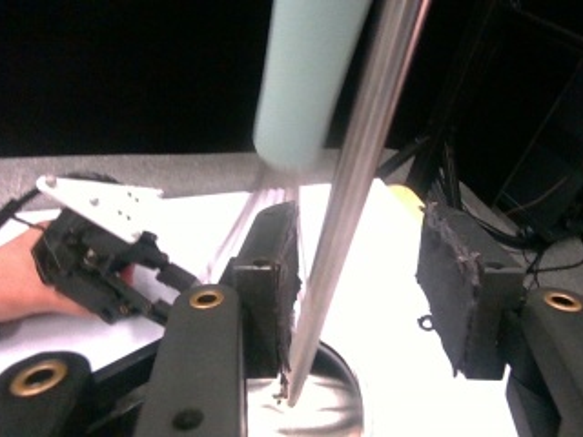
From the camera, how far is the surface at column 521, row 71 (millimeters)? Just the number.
1224
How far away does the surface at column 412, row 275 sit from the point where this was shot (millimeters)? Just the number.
476
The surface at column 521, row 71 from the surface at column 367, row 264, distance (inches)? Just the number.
44
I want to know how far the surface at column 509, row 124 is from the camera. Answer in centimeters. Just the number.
130
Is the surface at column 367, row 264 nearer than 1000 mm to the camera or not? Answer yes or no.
Yes
